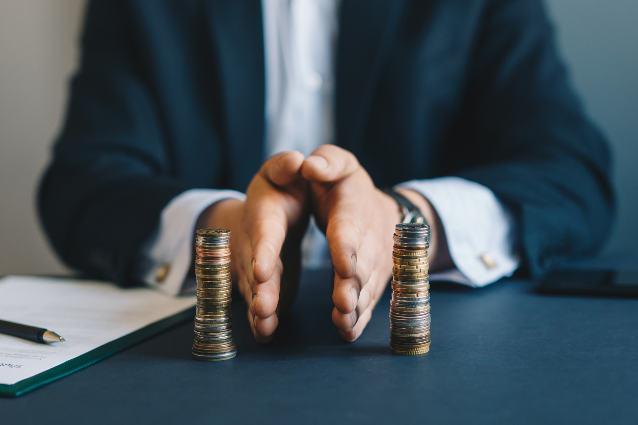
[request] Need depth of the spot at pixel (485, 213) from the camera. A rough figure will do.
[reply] Around 23 inches.
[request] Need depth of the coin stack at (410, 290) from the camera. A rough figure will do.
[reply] Around 16 inches.
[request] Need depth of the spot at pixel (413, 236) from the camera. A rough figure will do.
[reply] Around 16 inches.
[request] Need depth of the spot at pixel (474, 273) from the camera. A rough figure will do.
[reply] Around 22 inches.
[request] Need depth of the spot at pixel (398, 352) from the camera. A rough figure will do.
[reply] Around 16 inches.
